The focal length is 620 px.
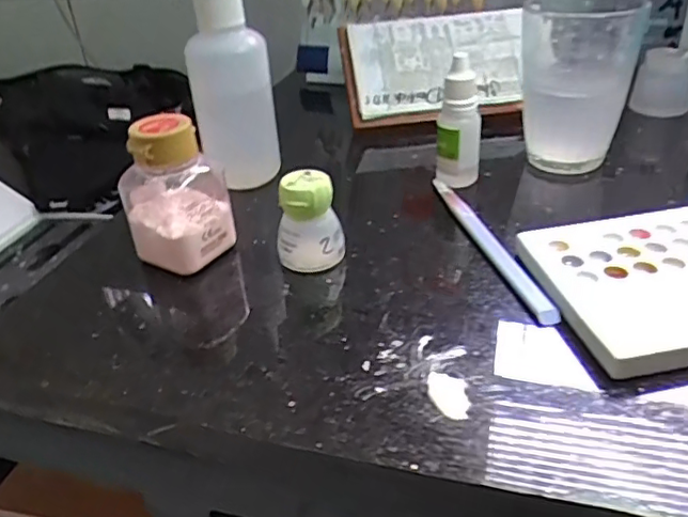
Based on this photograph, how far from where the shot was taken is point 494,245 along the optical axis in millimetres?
314

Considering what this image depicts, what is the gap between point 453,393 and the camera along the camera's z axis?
235 mm

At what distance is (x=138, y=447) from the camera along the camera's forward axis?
25.2 cm

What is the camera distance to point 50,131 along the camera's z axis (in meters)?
0.535

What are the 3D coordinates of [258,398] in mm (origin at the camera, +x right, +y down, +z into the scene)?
(-33, 54, 240)

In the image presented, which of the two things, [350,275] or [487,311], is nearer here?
[487,311]

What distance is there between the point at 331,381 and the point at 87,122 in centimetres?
40.9

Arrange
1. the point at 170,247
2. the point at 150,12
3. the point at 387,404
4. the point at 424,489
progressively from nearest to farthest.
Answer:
the point at 424,489 < the point at 387,404 < the point at 170,247 < the point at 150,12

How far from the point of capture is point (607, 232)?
0.997 ft

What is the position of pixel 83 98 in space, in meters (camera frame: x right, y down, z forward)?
(-0.236, -0.145, 0.565)

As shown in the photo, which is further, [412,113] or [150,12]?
[150,12]

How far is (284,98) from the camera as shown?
0.625 metres

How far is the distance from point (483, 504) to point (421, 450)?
26 millimetres

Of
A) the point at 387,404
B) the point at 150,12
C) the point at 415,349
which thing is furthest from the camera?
the point at 150,12

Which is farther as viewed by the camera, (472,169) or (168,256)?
(472,169)

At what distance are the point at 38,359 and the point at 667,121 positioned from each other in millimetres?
446

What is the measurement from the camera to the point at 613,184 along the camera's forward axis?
0.373 meters

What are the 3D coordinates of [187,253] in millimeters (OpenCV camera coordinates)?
(-77, -2, 307)

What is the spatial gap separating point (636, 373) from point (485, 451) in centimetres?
6.9

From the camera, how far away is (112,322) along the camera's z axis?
288 millimetres

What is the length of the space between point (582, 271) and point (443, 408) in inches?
3.84

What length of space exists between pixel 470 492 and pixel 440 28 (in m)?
0.396

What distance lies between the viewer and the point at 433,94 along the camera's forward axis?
1.526 ft
